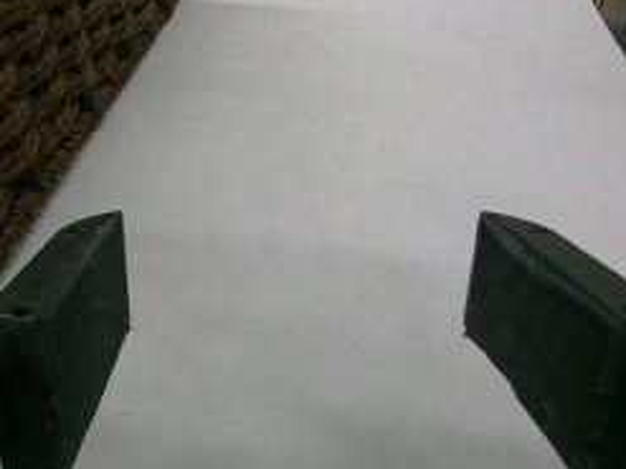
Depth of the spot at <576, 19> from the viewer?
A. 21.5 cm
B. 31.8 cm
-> B. 31.8 cm
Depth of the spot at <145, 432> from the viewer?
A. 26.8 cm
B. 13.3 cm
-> B. 13.3 cm
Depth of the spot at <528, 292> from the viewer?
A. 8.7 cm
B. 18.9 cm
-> A. 8.7 cm
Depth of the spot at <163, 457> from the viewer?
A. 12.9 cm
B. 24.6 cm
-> A. 12.9 cm
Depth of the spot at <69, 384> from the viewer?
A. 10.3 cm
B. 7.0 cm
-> B. 7.0 cm
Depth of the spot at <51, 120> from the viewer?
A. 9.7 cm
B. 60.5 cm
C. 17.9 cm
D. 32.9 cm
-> C. 17.9 cm
